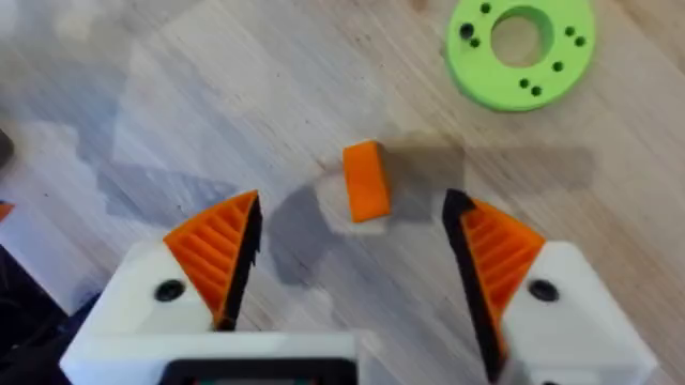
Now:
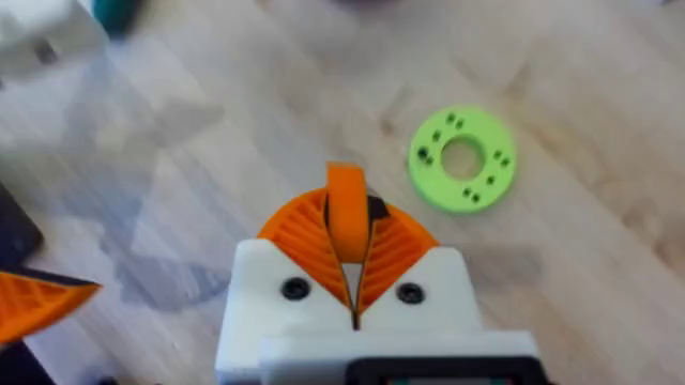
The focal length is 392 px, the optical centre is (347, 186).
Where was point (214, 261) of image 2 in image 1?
[207, 170]
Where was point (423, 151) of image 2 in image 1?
[466, 29]
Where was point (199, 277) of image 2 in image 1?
[192, 187]
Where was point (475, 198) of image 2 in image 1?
[536, 91]
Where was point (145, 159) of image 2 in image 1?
[116, 50]
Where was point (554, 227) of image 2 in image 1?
[635, 130]
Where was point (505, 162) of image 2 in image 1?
[580, 42]
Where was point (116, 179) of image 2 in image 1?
[85, 75]
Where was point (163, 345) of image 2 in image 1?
hidden
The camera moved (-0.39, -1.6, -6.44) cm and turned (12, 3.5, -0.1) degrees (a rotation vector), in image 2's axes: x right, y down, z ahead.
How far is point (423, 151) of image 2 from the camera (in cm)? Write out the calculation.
In image 1: (466, 29)
Lens distortion: small
With the camera's turn undone = (466, 29) rotated by (-12, -3.5, 0.1) degrees = (434, 120)
Disparity in y = 120 − 151 = -31 px
Pixels from centre = 120 − 186 = -66 px
Depth = (focal length × move down − pixels from centre × move ahead) / disparity = (392 × (-1.6) − (-66) × (-6.44)) / (-31) = (-627.2 − 425.04) / (-31) = -1052.24 / (-31) = 33.9 cm
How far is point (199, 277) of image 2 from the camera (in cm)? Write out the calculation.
In image 1: (192, 187)
Lens distortion: small
With the camera's turn undone = (192, 187) rotated by (-12, -3.5, 0.1) degrees = (159, 271)
Disparity in x = 159 − 199 = -40 px
Pixels from centre = 159 − 347 = -188 px
Depth = (focal length × move right − pixels from centre × move ahead) / disparity = (392 × (-0.39) − (-188) × (-6.44)) / (-40) = (-152.88 − 1210.72) / (-40) = -1363.6 / (-40) = 34.1 cm
